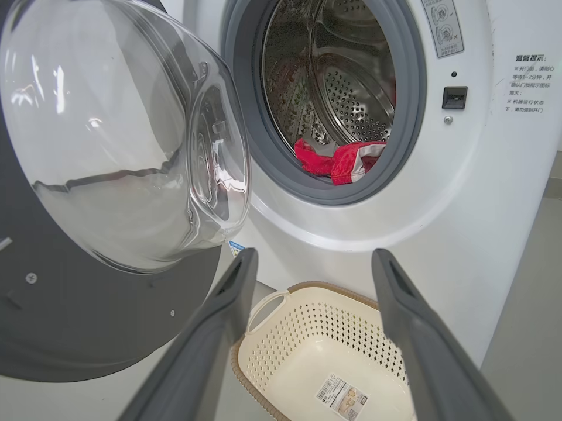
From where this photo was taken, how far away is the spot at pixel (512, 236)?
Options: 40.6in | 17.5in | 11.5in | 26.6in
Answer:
11.5in
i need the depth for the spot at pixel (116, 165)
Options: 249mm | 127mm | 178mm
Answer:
249mm
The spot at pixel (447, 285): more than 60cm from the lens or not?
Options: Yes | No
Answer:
No
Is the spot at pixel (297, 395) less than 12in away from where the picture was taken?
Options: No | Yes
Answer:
No
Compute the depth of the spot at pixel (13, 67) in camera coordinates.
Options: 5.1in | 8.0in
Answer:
8.0in
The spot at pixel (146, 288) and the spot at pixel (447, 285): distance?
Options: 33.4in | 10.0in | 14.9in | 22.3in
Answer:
14.9in
